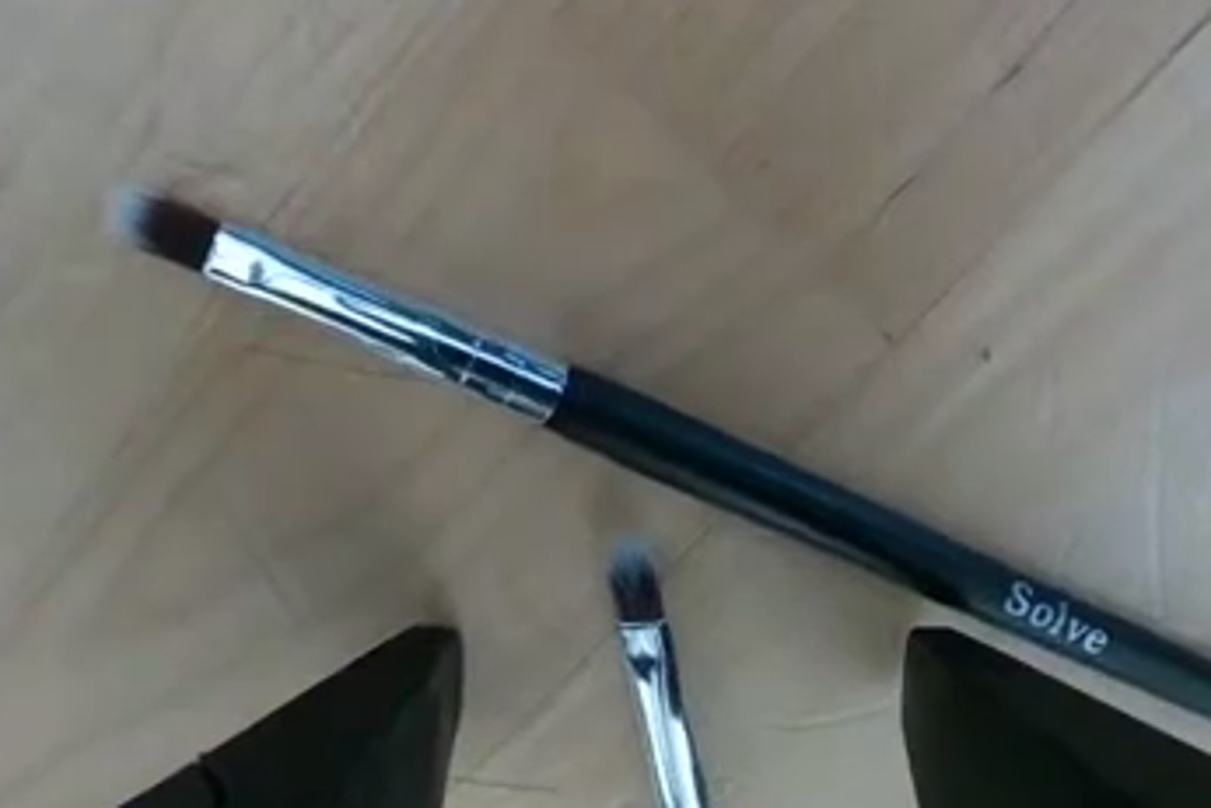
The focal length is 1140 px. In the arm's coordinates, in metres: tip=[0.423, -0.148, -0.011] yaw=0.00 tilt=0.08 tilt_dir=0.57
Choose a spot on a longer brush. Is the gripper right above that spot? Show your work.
Longer brush: pixel (803, 484)
Where the gripper would land: (671, 673)
Error right in the image ≈ 0.010 m
Error up in the image ≈ 0.021 m
Image right, in the arm's axes = (cos(yaw), sin(yaw)) = (cos(0.00), sin(0.00)) = (1.000, 0.000)
Image up, in the arm's axes = (-sin(yaw), cos(yaw)) = (0.000, 1.000)
Move = error right × image right + error up × image up = 0.010 × (1.000, 0.000) + 0.021 × (0.000, 1.000) = (0.010, 0.021) m
Goal = tip + move = (0.423, -0.148) + (0.010, 0.021) = (0.433, -0.127) m
Distance to move = √(0.010² + 0.021²) = 0.023 m
Lined up (within 0.02 m)? 0.023 ≥ 0.02, so no
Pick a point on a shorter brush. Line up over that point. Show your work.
Shorter brush: pixel (670, 781)
Where the gripper would land: (671, 673)
Error right in the image ≈ -0.001 m
Error up in the image ≈ -0.008 m
Image right, in the arm's axes = (cos(yaw), sin(yaw)) = (cos(0.00), sin(0.00)) = (1.000, 0.000)
Image up, in the arm's axes = (-sin(yaw), cos(yaw)) = (0.000, 1.000)
Move = error right × image right + error up × image up = -0.001 × (1.000, 0.000) + (-0.008) × (0.000, 1.000) = (-0.001, -0.008) m
Goal = tip + move = (0.423, -0.148) + (-0.001, -0.008) = (0.422, -0.156) m
Distance to move = √((-0.001)² + (-0.008)²) = 0.008 m
Lined up to begin with (within 0.02 m)? 0.008 < 0.02, so yes
